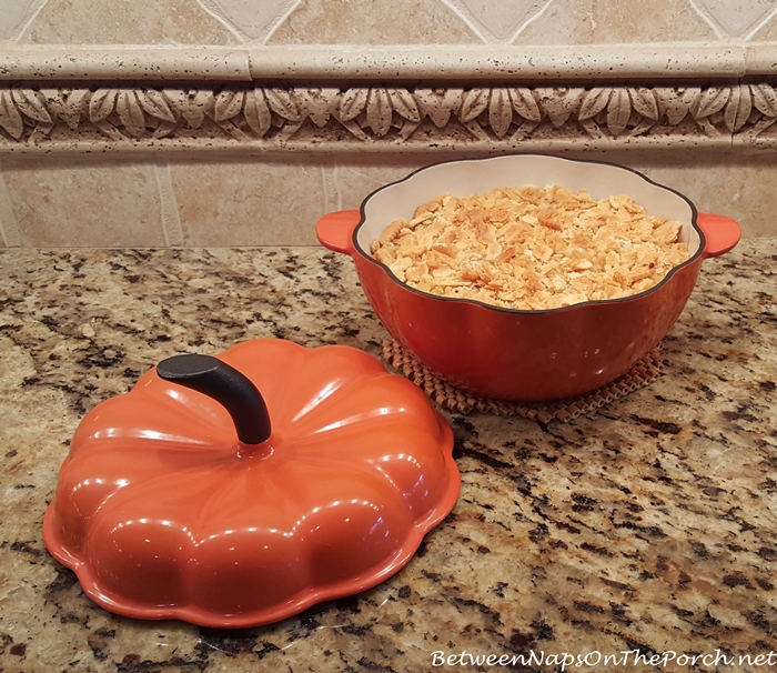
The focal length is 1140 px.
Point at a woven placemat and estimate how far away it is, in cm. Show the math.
Pixel: (521, 408)
Edge pixels: (383, 357), (661, 374)
Span in the image = √((661 − 383)² + (374 − 357)²) = 279 px
True span ≈ 21.0 cm
Distance from the camera = focal length × true span ÷ span in the image = 1140 × 21.0 ÷ 279 = 85.8 cm
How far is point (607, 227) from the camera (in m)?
0.888
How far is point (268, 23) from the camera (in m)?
0.988
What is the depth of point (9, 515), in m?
0.769
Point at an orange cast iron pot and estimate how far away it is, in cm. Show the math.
Pixel: (526, 334)
Edge pixels: (323, 244), (689, 291)
Span in the image = √((689 − 323)² + (291 − 244)²) = 369 px
True span ≈ 25.9 cm
Distance from the camera = focal length × true span ÷ span in the image = 1140 × 25.9 ÷ 369 = 80.0 cm
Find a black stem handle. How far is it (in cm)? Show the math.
Pixel: (222, 392)
Edge pixels: (173, 355), (271, 429)
Span in the image = √((271 − 173)² + (429 − 355)²) = 123 px
True span ≈ 7.5 cm
Distance from the camera = focal length × true span ÷ span in the image = 1140 × 7.5 ÷ 123 = 69.5 cm
